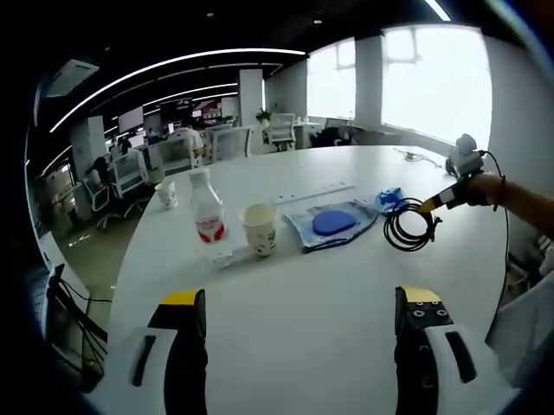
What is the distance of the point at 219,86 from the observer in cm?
464.4

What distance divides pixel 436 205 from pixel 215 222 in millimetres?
405

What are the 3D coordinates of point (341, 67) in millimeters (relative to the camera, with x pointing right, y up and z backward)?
(927, 2905, -2722)

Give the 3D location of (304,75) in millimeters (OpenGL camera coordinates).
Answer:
(235, 3516, -3717)

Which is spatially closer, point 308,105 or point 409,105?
point 409,105

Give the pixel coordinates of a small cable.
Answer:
(414, 156)

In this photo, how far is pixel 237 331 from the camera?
20.5 cm

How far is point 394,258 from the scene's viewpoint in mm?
315

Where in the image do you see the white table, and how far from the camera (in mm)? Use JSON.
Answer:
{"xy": [286, 285], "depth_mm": 277}

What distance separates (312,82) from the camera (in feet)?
11.799

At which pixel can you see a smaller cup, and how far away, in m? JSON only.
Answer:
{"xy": [167, 192], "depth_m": 0.474}

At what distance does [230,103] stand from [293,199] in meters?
6.242

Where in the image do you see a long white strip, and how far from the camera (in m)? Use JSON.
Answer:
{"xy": [316, 192], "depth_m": 0.567}

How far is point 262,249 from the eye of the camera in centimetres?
32.0

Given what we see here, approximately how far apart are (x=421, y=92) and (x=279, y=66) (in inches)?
178.31

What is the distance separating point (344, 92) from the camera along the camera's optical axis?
2.922 metres

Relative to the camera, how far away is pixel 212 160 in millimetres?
1489

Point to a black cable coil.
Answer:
(409, 226)

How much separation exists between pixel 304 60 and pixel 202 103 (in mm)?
3567

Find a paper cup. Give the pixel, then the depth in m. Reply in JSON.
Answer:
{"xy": [260, 229], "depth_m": 0.293}

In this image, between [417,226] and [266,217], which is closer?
[266,217]

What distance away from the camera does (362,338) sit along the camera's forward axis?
19.0 cm

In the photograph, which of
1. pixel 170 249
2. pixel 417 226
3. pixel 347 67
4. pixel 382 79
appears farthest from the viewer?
pixel 347 67
